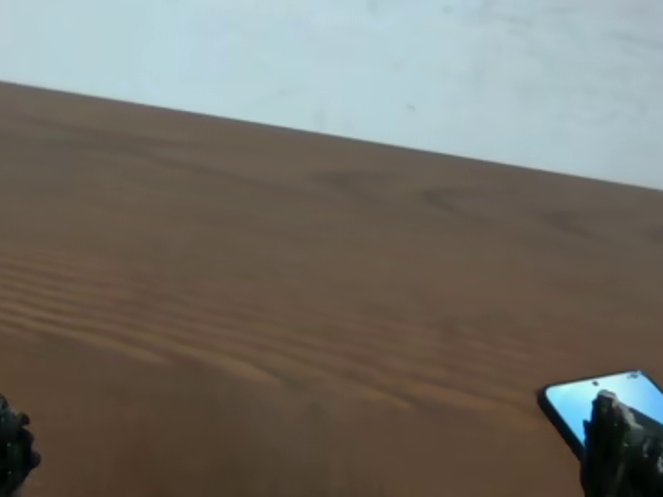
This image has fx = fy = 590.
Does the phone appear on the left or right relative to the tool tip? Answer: right
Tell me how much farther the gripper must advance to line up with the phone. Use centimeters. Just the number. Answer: 18.0
